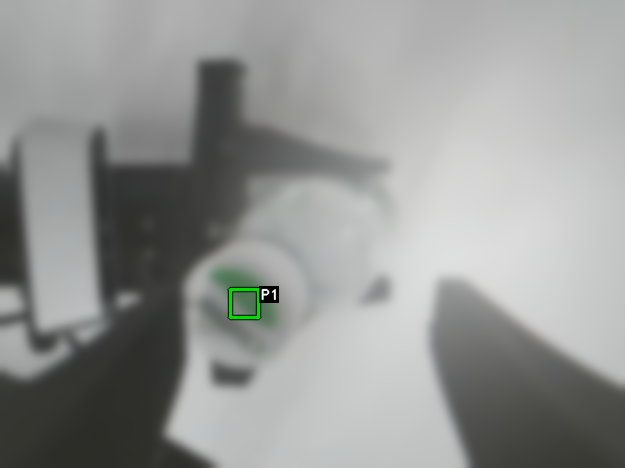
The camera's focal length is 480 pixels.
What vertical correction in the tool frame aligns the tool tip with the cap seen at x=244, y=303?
up 5 millimeters
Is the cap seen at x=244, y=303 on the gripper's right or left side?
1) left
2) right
1
